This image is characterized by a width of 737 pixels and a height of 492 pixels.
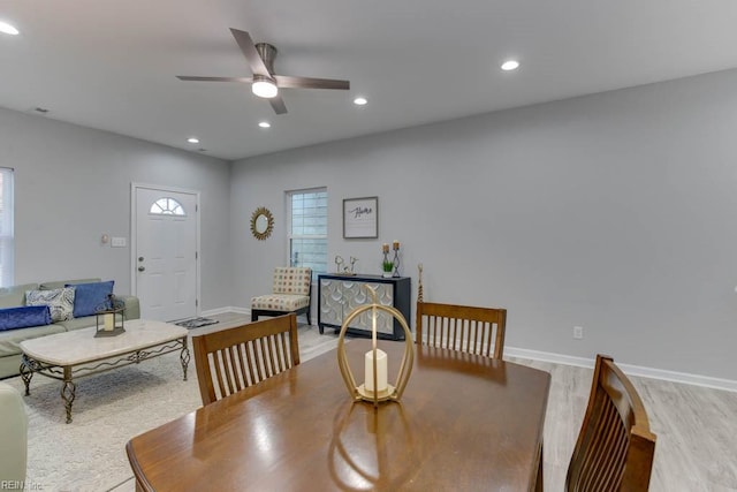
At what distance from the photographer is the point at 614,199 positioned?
132 inches

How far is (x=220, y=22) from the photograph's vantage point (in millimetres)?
2334

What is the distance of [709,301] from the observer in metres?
3.03

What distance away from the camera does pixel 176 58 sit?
9.18ft

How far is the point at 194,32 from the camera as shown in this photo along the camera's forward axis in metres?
2.46

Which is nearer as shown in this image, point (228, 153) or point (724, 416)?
point (724, 416)

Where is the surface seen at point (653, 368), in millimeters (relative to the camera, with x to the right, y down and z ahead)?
(2569, 1100, 3205)

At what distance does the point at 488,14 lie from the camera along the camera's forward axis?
7.39 feet

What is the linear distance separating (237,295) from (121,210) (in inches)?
86.4

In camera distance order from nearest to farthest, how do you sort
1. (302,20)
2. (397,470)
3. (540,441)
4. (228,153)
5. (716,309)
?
1. (397,470)
2. (540,441)
3. (302,20)
4. (716,309)
5. (228,153)

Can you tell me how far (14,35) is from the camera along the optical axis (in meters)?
2.48

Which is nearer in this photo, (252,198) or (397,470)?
(397,470)

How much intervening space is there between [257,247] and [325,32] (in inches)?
162

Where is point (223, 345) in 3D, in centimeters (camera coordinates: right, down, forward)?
(-53, 36, 130)

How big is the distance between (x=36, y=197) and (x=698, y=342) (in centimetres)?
682

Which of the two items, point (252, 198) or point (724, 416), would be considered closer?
point (724, 416)

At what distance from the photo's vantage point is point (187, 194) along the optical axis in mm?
5551

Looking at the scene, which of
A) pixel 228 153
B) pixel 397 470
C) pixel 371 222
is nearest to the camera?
pixel 397 470

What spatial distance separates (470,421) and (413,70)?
110 inches

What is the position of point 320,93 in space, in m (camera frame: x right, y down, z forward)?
(-0.46, -1.48, 3.45)

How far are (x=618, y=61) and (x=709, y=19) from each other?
569 millimetres

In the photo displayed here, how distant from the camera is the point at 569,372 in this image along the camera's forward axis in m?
3.29

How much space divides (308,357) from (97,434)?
1.83 meters
